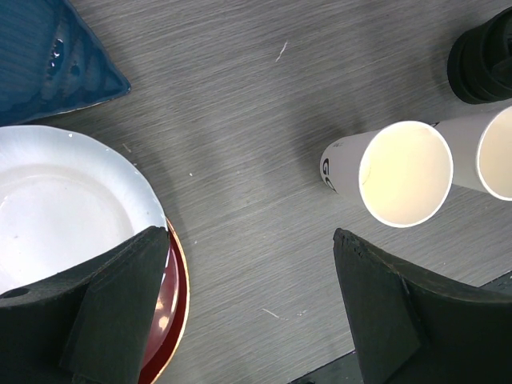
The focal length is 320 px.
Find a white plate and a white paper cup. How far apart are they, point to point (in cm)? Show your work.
White plate: at (75, 199), depth ≈ 29.4 cm
White paper cup: at (394, 170), depth ≈ 31.9 cm
Difference in the image plane ≈ 31.2 cm
Depth difference = 31.9 - 29.4 = 2.5 cm
Total distance = √(difference in the image plane² + depth difference²) = √(31.2² + 2.5²) = 31.3 cm
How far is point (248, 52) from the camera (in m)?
0.319
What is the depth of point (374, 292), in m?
0.098
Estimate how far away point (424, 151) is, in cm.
27.5
